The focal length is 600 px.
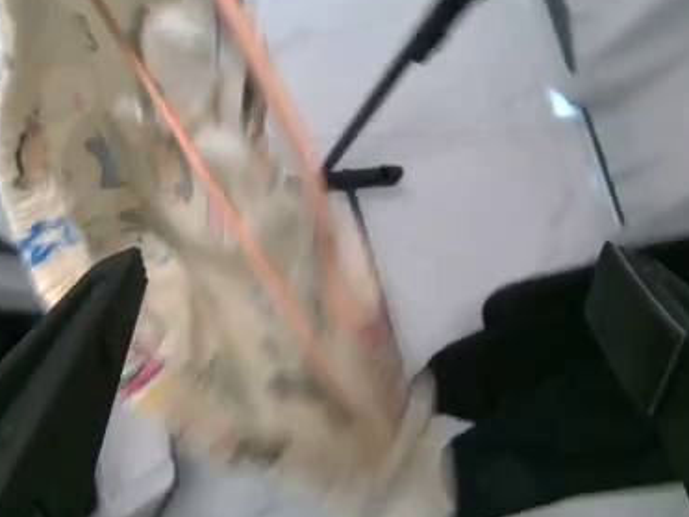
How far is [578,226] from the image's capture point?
4.925ft

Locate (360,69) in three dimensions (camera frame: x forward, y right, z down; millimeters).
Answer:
(1412, 35, -440)

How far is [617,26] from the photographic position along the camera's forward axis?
57.90 inches

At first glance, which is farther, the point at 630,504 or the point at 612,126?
the point at 612,126

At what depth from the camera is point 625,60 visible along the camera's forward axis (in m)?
1.459

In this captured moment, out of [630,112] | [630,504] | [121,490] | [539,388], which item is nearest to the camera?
[539,388]

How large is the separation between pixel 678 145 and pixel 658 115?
0.091m

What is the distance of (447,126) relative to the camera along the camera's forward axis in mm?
1453

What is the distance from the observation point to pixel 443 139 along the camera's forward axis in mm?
1437

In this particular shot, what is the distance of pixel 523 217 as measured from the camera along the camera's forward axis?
4.755ft

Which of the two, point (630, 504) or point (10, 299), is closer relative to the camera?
point (10, 299)

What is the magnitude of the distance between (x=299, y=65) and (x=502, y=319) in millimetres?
865

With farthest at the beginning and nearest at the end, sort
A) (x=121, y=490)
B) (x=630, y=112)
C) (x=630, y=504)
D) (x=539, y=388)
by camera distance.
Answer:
(x=630, y=112), (x=630, y=504), (x=121, y=490), (x=539, y=388)

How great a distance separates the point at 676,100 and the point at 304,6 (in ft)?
2.895

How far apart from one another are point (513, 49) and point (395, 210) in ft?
2.026

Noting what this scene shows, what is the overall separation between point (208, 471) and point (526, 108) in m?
1.160

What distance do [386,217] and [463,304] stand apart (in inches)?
10.06

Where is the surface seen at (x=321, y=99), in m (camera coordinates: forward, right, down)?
(1.349, -0.053, -0.355)

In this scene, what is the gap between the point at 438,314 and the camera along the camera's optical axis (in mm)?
1293

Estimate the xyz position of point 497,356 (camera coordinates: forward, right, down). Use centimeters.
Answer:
(69.4, 17.5, 11.3)

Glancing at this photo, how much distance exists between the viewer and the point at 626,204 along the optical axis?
60.20 inches

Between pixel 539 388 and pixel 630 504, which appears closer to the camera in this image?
pixel 539 388

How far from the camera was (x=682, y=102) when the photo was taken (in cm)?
138.6
